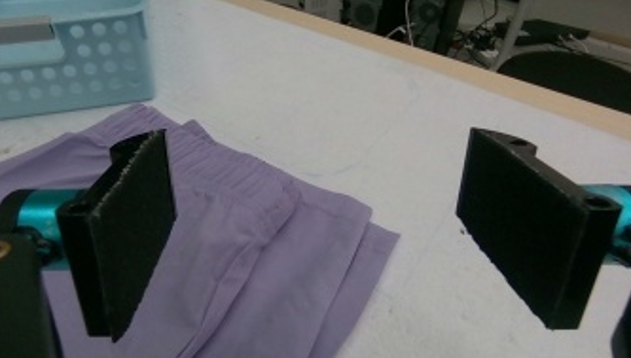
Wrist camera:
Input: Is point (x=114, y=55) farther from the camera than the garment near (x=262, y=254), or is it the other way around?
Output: point (x=114, y=55)
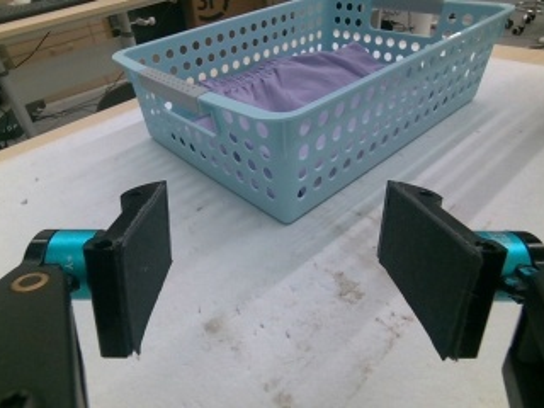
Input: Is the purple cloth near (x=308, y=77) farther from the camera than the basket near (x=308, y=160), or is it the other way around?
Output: purple cloth
